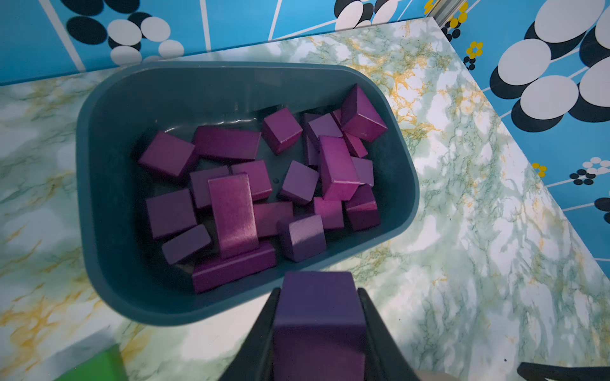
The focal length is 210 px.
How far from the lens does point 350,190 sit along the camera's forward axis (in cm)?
20.2

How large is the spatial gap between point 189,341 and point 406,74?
429mm

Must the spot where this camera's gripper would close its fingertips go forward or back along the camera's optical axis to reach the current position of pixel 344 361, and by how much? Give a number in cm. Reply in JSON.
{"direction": "back", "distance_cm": 2.1}

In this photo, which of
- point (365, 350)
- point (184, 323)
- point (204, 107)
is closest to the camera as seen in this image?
point (365, 350)

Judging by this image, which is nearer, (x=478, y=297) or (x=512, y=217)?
(x=478, y=297)

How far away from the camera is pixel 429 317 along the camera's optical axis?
0.797 feet

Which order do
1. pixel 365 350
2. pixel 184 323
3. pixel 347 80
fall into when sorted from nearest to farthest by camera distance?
pixel 365 350
pixel 184 323
pixel 347 80

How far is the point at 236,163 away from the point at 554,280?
1.660 ft

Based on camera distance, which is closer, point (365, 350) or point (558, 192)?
point (365, 350)

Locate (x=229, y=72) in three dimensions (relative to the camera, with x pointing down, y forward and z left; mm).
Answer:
(-82, 175, 71)

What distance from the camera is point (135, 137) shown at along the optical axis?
0.168 m

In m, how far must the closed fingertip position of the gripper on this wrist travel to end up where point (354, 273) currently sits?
0.145

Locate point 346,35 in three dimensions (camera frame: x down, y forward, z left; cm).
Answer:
(-21.2, 33.9, -4.9)

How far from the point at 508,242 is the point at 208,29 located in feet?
1.628

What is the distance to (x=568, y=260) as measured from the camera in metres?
0.372

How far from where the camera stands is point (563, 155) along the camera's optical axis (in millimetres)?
434

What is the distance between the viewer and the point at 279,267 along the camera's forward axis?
6.52 inches

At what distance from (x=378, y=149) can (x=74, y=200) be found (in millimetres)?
273

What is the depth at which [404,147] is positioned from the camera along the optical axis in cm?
21.7

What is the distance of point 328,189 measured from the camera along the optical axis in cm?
19.5

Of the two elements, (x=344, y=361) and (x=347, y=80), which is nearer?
(x=344, y=361)

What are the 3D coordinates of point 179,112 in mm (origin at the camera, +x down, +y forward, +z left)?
(-54, 188, 120)

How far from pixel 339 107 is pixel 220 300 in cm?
22.1

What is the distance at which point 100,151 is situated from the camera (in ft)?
0.430

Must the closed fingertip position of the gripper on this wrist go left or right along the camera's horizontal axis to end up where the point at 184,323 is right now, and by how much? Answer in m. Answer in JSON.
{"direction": "left", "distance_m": 0.071}

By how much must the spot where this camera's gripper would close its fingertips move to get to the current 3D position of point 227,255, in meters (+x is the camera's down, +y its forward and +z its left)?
(0.006, 0.070, 0.068)

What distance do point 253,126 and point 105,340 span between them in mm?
195
